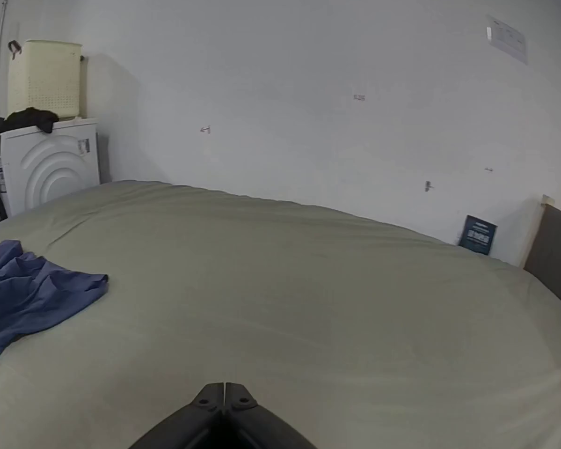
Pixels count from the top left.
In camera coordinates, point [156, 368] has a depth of 266mm.
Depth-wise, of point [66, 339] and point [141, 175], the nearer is point [66, 339].
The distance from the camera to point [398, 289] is 532mm.
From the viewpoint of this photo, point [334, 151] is 1055mm away.
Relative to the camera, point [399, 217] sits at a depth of 1039mm.
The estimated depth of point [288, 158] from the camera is 1129mm.
